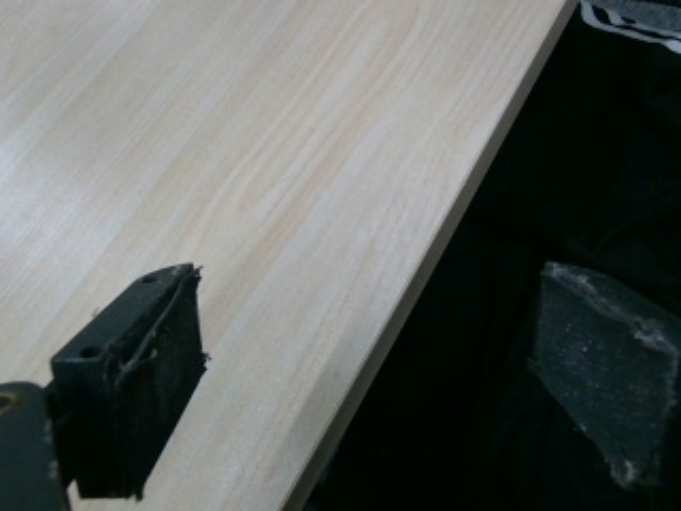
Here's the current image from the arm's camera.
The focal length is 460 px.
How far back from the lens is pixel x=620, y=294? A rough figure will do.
About 8 cm
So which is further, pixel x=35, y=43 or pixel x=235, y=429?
Pixel x=35, y=43
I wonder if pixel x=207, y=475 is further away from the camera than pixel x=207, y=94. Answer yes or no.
No
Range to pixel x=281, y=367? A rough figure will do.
About 13 cm
